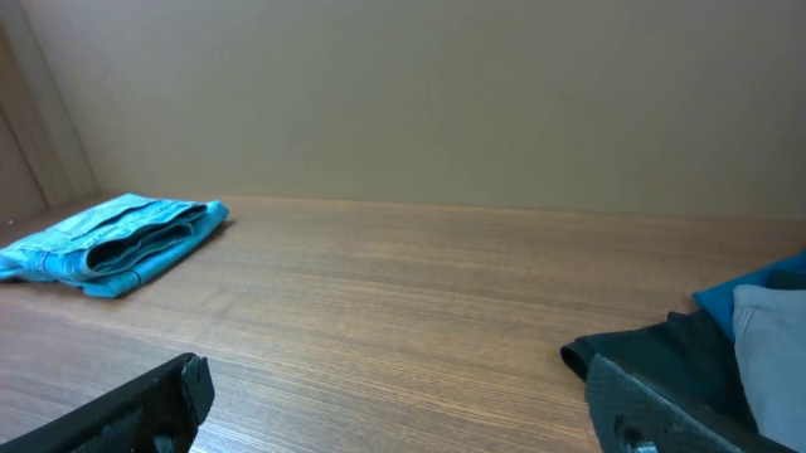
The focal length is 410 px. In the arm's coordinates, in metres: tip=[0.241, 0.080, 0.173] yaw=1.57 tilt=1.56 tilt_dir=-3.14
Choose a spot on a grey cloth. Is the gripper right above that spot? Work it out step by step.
Grey cloth: pixel (771, 308)
Spot straight below the gripper: below the picture
Error right in the picture ≈ 0.287 m
Error up in the picture ≈ 0.198 m
Picture right, in the arm's axes = (cos(yaw), sin(yaw)) = (cos(1.57), sin(1.57)) = (0.001, 1.000)
Picture up, in the arm's axes = (-sin(yaw), cos(yaw)) = (-1.000, 0.001)
Move = error right × picture right + error up × picture up = 0.287 × (0.001, 1.000) + 0.198 × (-1.000, 0.001) = (-0.198, 0.287) m
New position = tip + move = (0.241, 0.080) + (-0.198, 0.287) = (0.043, 0.367) m
Length of the move = √((-0.198)² + 0.287²) = 0.349 m
Lined up (within 0.02 m)? 0.349 ≥ 0.02, so no
